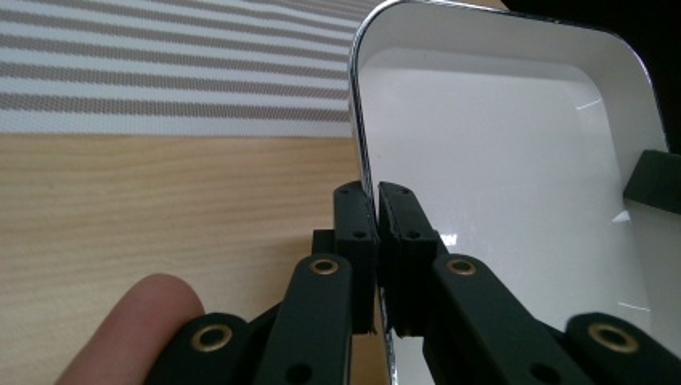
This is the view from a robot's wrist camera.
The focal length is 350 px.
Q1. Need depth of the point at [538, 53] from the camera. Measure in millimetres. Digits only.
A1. 179

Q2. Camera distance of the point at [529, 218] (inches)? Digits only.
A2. 6.3

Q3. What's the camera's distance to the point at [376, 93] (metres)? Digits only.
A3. 0.156

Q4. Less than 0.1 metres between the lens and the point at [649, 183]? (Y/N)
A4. N.

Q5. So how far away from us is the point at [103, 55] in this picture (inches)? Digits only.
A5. 7.9

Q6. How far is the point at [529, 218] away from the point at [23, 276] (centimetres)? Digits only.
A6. 20.7

